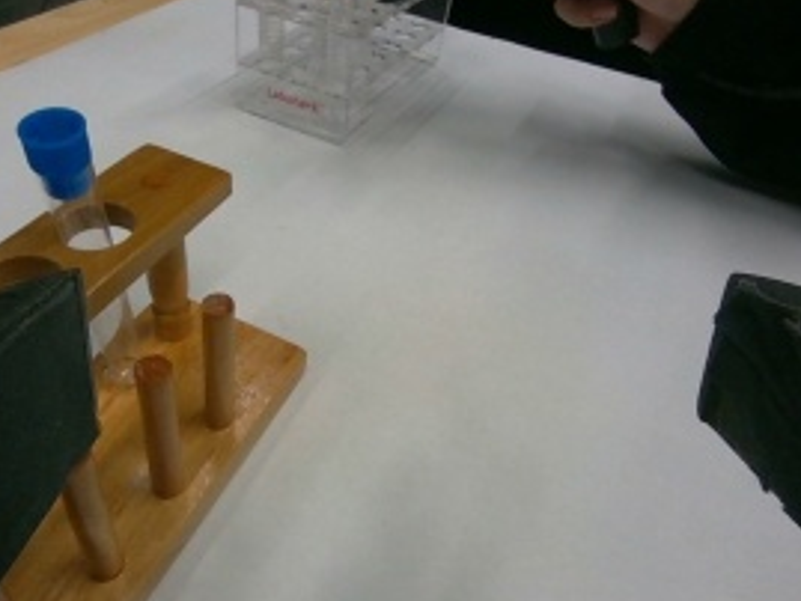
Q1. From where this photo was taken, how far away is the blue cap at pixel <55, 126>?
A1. 159 millimeters

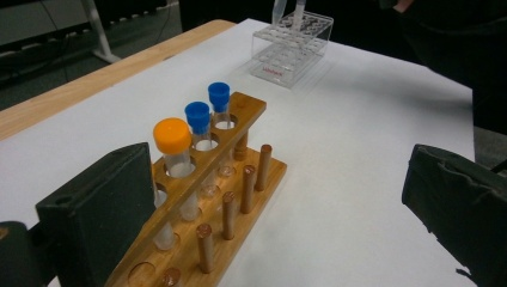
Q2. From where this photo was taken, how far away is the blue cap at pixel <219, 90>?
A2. 193 millimeters

